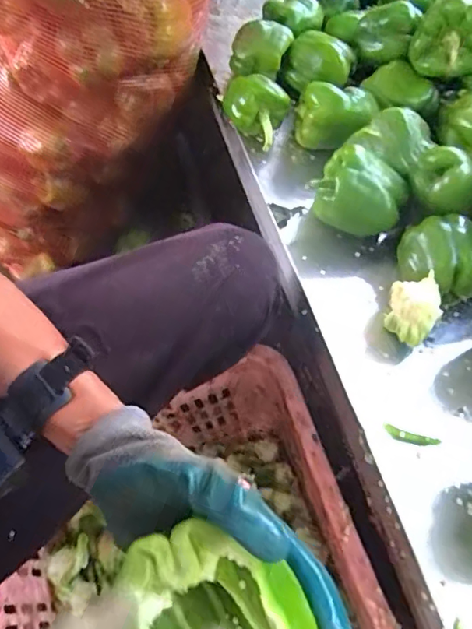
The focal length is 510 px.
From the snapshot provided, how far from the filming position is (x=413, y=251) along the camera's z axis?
0.483m

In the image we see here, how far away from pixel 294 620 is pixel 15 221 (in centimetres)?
67.6

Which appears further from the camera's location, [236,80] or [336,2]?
[336,2]

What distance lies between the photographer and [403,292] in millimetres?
452

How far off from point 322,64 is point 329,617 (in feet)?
1.790

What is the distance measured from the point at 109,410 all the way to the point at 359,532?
242 mm

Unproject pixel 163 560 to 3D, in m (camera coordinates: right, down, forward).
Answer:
(-0.040, 0.131, 0.284)

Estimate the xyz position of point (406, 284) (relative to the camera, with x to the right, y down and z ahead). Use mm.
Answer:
(148, -28, 456)

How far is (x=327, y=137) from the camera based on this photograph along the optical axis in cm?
56.8

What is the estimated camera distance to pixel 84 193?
76.0 centimetres

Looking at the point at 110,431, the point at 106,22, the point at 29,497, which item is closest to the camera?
the point at 110,431

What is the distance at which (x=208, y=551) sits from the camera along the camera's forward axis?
28.4cm

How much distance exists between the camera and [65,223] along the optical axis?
787 millimetres

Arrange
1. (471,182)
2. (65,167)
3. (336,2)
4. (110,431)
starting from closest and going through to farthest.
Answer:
(110,431), (471,182), (336,2), (65,167)

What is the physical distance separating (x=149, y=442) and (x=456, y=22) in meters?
0.506

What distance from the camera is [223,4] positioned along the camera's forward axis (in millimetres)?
719

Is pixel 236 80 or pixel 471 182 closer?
pixel 471 182

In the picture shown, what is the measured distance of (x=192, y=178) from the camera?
0.883m

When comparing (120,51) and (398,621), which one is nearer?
(398,621)

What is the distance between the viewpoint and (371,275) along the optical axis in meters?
0.536

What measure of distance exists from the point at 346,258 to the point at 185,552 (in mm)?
350

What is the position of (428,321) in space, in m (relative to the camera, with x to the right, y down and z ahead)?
(0.161, 0.004, 0.446)

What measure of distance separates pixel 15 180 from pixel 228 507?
616 millimetres
